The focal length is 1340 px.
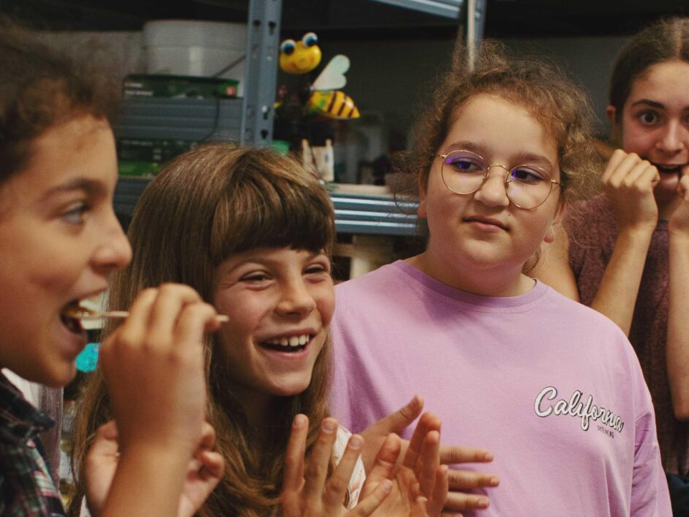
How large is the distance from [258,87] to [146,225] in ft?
3.60

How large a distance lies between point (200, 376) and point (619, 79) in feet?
6.32

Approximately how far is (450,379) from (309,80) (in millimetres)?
1772

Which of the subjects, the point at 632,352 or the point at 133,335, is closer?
the point at 133,335

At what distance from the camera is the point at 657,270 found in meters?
2.51

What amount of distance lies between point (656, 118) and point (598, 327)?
0.62 metres

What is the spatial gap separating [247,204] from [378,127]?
6.23 feet

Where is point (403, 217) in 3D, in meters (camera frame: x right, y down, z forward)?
(0.13, -0.09, 3.07)

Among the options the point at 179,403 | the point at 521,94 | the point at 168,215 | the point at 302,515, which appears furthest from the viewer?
the point at 521,94

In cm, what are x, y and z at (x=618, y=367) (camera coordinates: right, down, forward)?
(41, 17, 205)

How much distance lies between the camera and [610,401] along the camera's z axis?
2.00 m

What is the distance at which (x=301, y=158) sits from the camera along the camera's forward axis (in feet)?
9.61

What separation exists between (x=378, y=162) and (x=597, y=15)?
97 cm

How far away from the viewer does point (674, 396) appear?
2367 mm

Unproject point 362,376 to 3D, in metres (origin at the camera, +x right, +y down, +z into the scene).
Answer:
(0.03, 0.17, 1.93)

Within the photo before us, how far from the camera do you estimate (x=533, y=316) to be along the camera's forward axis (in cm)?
204

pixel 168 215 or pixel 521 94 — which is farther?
pixel 521 94

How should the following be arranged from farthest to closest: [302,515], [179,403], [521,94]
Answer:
[521,94] > [302,515] > [179,403]

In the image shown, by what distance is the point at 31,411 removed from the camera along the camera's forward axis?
1015 mm

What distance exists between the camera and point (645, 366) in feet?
8.01

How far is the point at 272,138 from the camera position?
294 cm

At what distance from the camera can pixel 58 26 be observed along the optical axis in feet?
12.4
